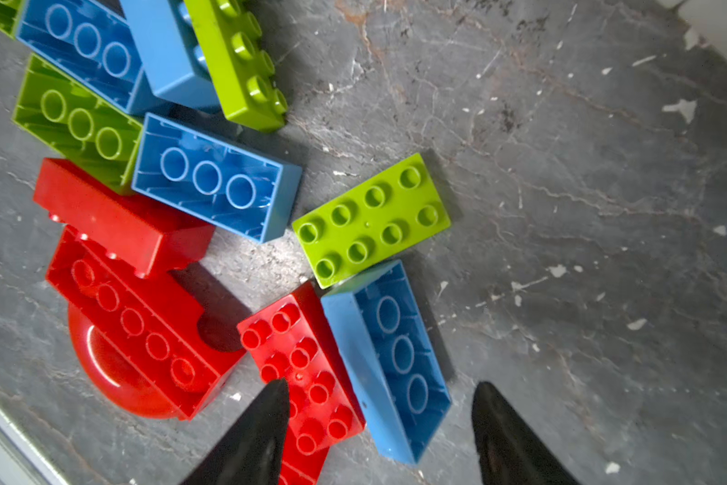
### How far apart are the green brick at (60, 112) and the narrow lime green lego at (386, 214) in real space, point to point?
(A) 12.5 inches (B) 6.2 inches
B

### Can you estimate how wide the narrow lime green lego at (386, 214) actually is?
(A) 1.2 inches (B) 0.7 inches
A

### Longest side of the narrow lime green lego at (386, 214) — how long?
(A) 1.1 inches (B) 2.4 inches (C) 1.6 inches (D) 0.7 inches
B

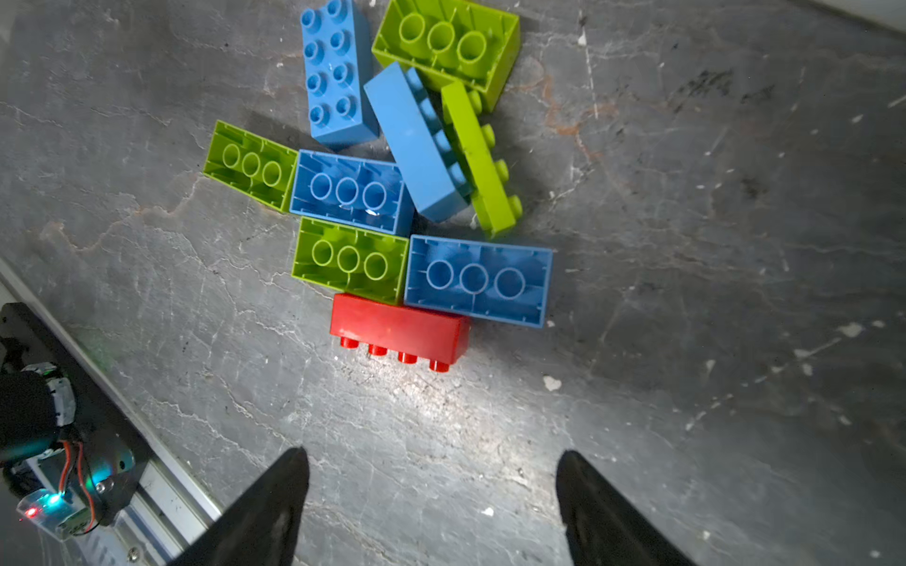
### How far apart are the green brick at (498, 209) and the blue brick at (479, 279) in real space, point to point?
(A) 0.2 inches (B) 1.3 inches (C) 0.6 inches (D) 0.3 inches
B

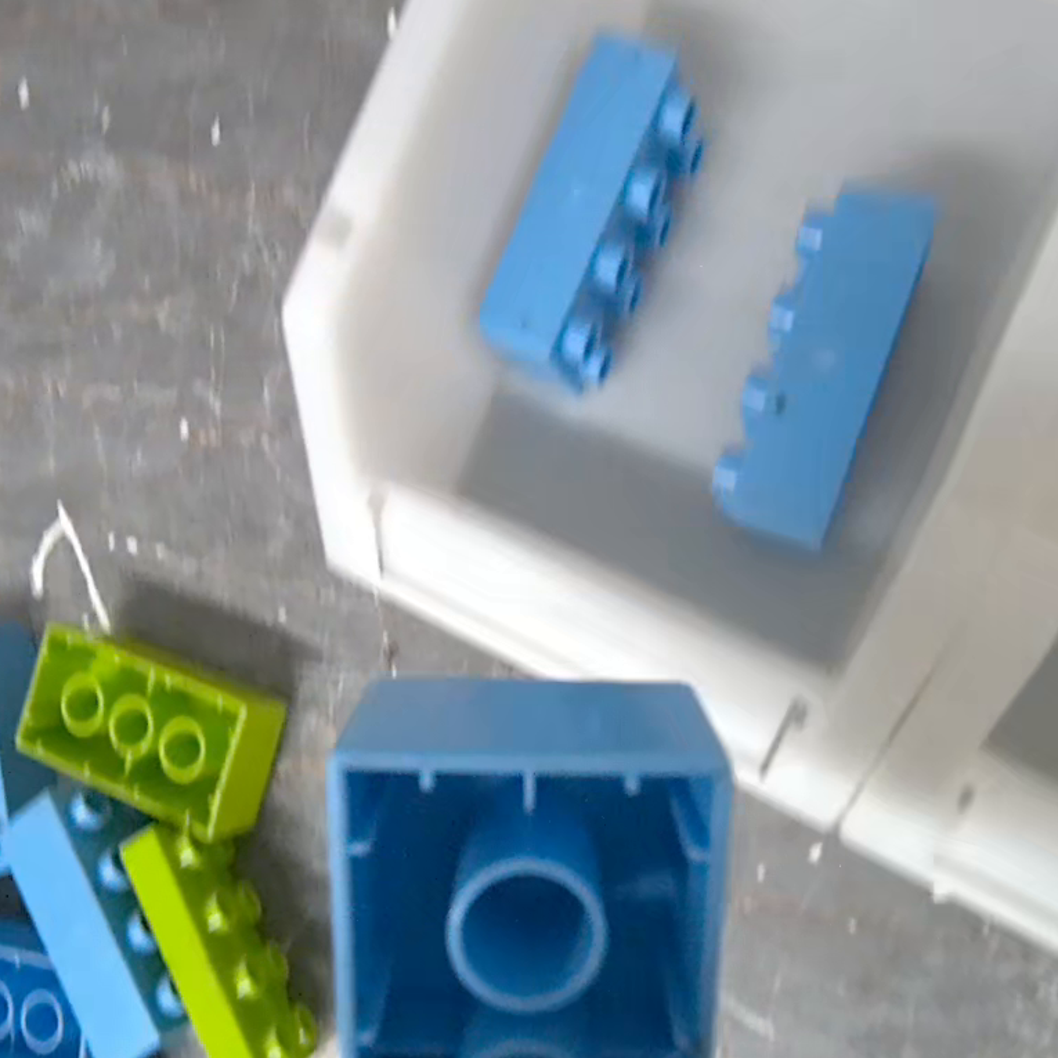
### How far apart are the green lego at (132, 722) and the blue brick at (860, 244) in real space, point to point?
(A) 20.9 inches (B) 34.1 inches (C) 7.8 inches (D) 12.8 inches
C

